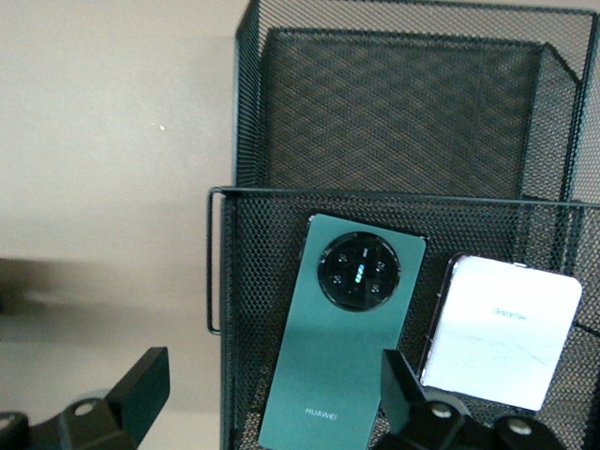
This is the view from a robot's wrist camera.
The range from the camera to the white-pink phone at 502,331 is 8.3 in.
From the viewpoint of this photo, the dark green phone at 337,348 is 8.5 in away.
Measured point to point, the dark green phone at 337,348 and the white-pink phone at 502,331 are 3.8 in apart.
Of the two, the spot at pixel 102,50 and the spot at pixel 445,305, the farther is the spot at pixel 102,50.
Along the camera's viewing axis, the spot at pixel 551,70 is 12.0 in out.
